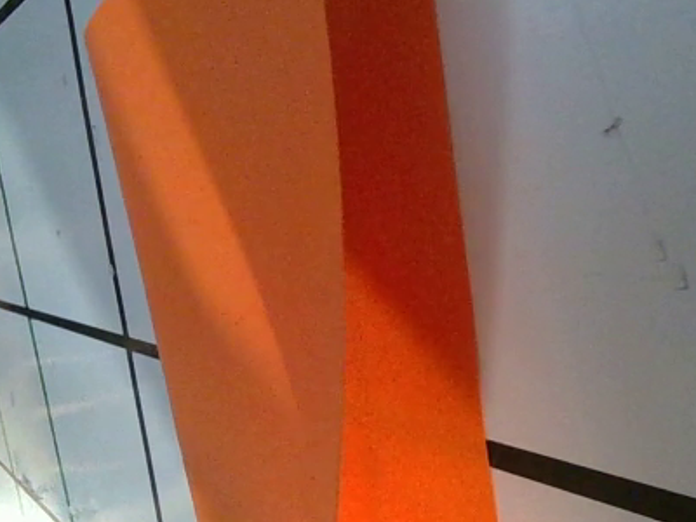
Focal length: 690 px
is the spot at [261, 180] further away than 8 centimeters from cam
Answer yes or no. Yes.
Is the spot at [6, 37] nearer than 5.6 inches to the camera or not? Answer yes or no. No.
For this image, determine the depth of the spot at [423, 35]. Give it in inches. Maybe 3.5 inches.
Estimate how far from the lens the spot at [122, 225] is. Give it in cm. The depth is 17.5 centimeters.
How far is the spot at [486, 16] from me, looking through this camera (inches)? About 3.2 inches.
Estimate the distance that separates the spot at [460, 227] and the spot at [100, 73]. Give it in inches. It's about 4.2 inches.
